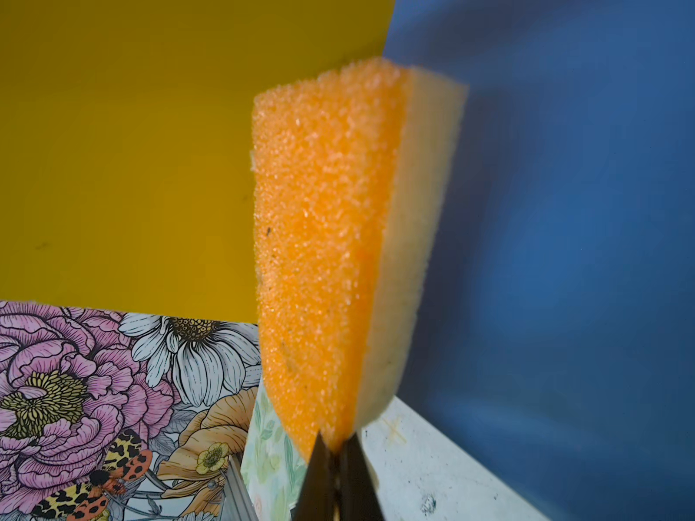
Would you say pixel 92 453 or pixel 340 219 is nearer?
pixel 340 219

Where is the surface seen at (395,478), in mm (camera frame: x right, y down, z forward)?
(44, 191, 264)

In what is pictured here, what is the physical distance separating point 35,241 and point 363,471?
0.394 ft

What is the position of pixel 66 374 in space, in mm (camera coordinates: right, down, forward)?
(-415, 156, 406)

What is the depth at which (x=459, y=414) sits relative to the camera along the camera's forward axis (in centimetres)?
8.6

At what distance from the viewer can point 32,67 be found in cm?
8.5

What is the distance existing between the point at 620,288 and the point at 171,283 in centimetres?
14.0

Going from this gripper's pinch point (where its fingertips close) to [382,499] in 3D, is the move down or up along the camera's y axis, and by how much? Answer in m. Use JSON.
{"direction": "down", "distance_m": 0.160}

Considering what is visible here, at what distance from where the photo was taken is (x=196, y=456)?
0.530 meters

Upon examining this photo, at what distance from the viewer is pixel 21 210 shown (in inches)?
3.47

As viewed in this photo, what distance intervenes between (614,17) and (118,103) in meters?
0.143

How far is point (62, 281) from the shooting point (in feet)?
0.316

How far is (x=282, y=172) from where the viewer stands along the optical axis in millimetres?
95

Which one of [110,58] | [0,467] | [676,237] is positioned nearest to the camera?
[676,237]

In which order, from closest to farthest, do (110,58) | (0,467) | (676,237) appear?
(676,237)
(110,58)
(0,467)

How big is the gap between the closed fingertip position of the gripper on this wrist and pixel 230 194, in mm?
97

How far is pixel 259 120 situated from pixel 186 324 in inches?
19.02

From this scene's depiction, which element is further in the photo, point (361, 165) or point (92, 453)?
point (92, 453)

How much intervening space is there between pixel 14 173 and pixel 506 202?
14.8 centimetres

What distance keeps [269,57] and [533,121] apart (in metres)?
0.100

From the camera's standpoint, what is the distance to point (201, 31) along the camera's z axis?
4.23 inches

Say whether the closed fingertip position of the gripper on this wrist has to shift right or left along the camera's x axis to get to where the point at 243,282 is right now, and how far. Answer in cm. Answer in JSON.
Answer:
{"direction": "left", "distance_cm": 4.4}

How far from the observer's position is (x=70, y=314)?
402mm

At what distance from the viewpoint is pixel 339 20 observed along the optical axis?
13.7cm

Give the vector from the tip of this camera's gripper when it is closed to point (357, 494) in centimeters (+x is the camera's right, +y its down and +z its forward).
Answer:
(0.7, -0.7, -3.0)

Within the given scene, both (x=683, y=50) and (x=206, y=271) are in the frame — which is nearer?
(x=683, y=50)

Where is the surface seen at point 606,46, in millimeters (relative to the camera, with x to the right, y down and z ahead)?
(63, -49, 77)
